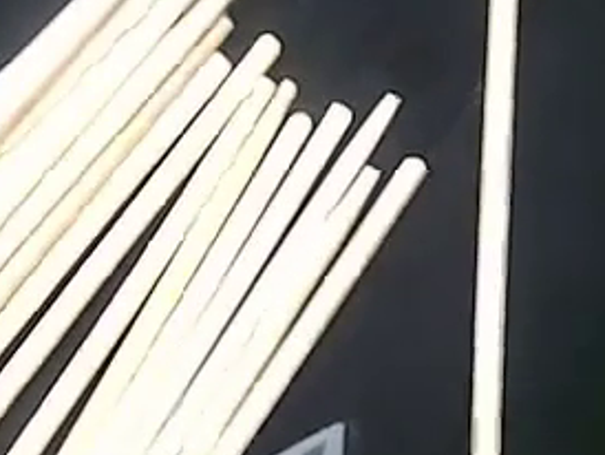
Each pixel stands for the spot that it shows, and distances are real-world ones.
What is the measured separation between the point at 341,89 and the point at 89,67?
0.06m

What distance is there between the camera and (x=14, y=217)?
223mm

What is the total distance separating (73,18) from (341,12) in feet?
0.19

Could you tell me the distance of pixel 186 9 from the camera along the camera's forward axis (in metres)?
0.23

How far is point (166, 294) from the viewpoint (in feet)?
0.74

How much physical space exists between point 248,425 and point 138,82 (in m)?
0.08

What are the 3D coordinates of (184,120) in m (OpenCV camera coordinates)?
(-0.026, -0.024, 0.230)

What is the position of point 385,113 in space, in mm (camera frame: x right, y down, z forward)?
(19, -26, 234)

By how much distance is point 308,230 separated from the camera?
230mm

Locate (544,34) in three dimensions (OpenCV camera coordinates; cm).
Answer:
(5.8, -4.6, 23.9)

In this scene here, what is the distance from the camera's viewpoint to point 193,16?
233 millimetres

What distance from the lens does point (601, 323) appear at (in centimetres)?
23.4

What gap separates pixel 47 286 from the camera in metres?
0.22

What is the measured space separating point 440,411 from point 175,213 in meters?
0.07

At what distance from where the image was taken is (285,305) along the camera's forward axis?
0.23 meters

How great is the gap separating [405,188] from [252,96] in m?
0.04

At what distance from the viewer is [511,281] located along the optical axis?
0.23 metres

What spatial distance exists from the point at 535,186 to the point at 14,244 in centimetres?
11.8
